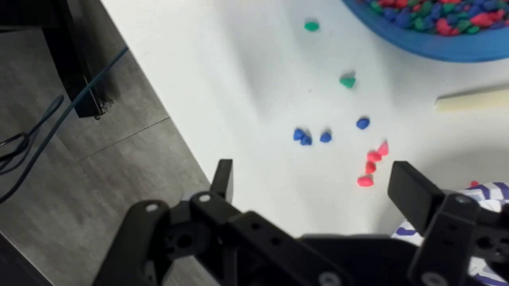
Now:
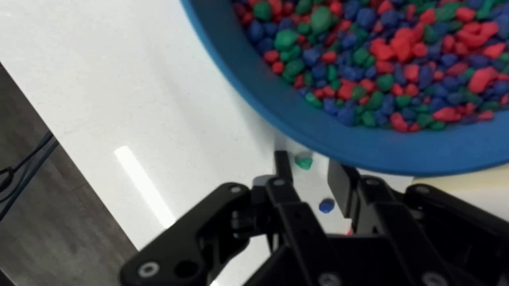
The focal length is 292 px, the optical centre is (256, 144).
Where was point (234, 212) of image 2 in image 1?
on the gripper
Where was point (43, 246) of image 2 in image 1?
[50, 218]
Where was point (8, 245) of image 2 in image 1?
[15, 217]
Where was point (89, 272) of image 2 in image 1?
[96, 242]
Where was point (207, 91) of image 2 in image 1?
[269, 15]
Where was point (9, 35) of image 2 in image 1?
out of view
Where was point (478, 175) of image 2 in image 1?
[493, 92]
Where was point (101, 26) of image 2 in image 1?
out of view
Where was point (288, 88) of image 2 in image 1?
out of view
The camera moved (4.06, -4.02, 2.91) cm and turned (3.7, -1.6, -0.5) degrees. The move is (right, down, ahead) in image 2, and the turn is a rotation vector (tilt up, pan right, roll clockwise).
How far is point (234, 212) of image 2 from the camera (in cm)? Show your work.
In image 1: it moves with the camera, so can't triangulate
Estimated depth ≈ 11.3 cm
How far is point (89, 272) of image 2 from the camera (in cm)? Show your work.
In image 1: (96, 242)
Lens distortion: small
With the camera's turn undone = (96, 242) rotated by (-3.7, 1.6, 0.5) degrees = (102, 260)
Shift in x = 102 − 89 = 13 px
Pixels from centre = 102 − 256 = -154 px
Depth = (focal length × move right − pixels from centre × move ahead) ÷ shift = (292 × 4.06 − (-154) × 2.91) ÷ 13 = (1185.52 − (-448.14)) ÷ 13 = 1633.66 ÷ 13 = 125.7 cm
